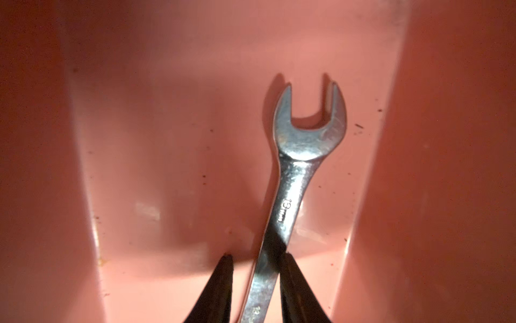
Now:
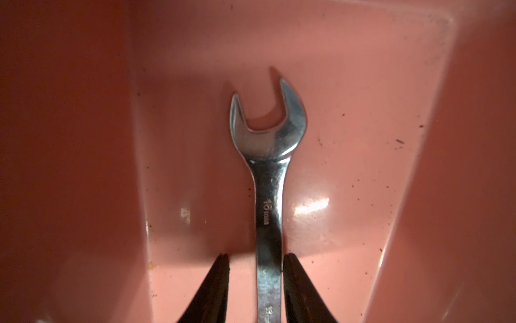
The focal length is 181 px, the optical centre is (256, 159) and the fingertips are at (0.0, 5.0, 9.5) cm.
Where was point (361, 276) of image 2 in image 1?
[327, 267]
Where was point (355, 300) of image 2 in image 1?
[322, 293]
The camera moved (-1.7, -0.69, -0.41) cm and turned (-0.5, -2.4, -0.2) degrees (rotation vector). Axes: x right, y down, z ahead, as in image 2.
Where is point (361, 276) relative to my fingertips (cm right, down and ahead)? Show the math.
Match in image 1: (327, 267)
Lens distortion: small
Corrected for the turn = (327, 267) rotated by (0.5, 2.4, 0.2) degrees = (335, 267)
Shift in x = 335 − 361 = -26 px
Pixels from centre = 335 − 256 = 79 px
Depth = (focal length × move right − pixels from centre × move ahead) ÷ shift = (181 × (-1.7) − 79 × (-0.41)) ÷ (-26) = (-307.7 − (-32.39)) ÷ (-26) = -275.31 ÷ (-26) = 10.6 cm
Right of the camera ≈ 6.2 cm
Down from the camera ≈ 6.4 cm
From the fingertips = (right, down, depth) − fingertips = (6.2, 6.4, 10.6) − (0.0, 5.0, 9.5) = (6.2, 1.4, 1.1) cm
Is that point where the fingertips would close? no
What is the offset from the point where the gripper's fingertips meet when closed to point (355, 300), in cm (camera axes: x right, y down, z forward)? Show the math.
Match in image 1: (322, 293)
Lens distortion: small
Corrected for the turn = (322, 293) rotated by (0.5, 2.4, 0.2) degrees = (330, 293)
Shift in x = 330 − 355 = -25 px
Pixels from centre = 330 − 256 = 74 px
Depth = (focal length × move right − pixels from centre × move ahead) ÷ shift = (181 × (-1.7) − 74 × (-0.41)) ÷ (-25) = (-307.7 − (-30.34)) ÷ (-25) = -277.36 ÷ (-25) = 11.1 cm
Right of the camera ≈ 6.1 cm
Down from the camera ≈ 8.1 cm
From the fingertips = (right, down, depth) − fingertips = (6.1, 8.1, 11.1) − (0.0, 5.0, 9.5) = (6.1, 3.1, 1.6) cm
Is that point where the fingertips would close? no
